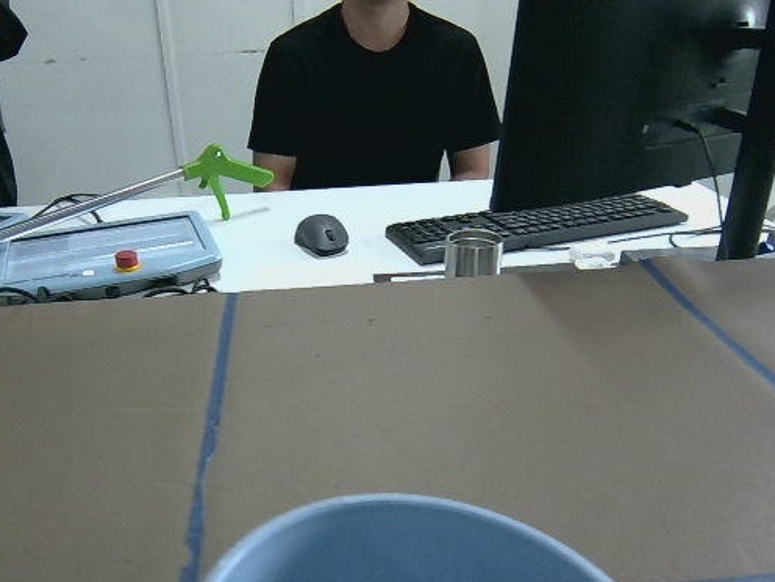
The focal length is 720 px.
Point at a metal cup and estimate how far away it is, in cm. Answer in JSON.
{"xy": [474, 252], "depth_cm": 71.8}
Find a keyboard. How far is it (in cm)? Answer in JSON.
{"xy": [538, 227], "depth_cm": 104.5}
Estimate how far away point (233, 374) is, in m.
0.549
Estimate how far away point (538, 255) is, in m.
1.006
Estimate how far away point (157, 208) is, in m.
1.191
